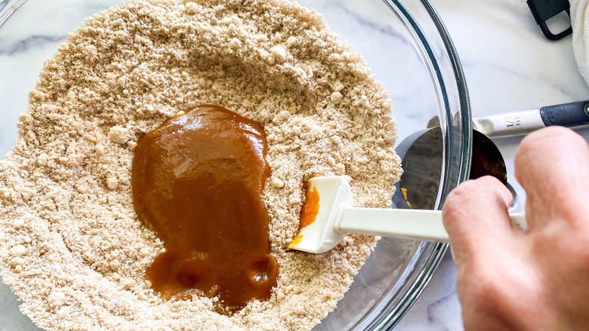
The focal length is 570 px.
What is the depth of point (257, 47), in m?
0.384
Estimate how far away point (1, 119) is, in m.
0.394
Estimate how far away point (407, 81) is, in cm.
40.2
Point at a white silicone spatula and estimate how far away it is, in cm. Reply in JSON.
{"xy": [366, 220], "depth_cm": 32.3}
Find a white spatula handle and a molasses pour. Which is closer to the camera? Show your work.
White spatula handle: pixel (402, 224), depth: about 29.8 cm
Molasses pour: pixel (207, 206), depth: about 37.2 cm
Comparison: 29.8 < 37.2
Closer to the camera: white spatula handle
